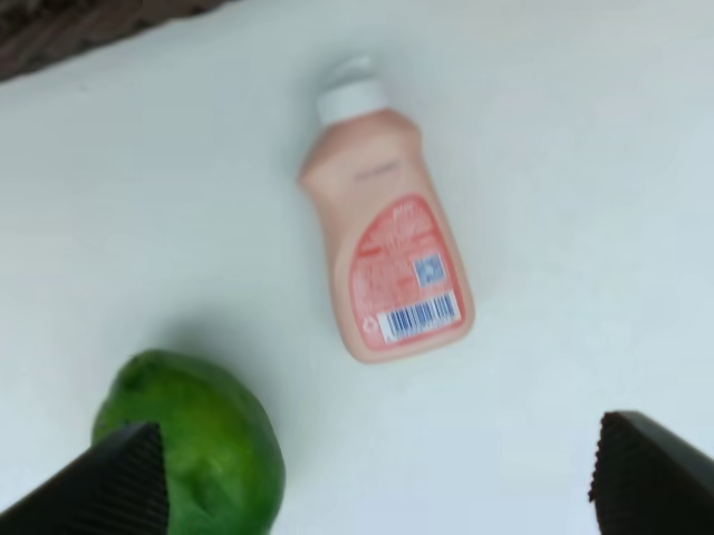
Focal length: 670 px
If the green fruit at column 221, row 450 were shoved straight toward the bottle at column 403, row 301, which way would it slide in the camera's view, left or right?
Right.
Which is nearer the right edge of the frame, the bottle at column 403, row 301 or the green fruit at column 221, row 450?
The bottle.
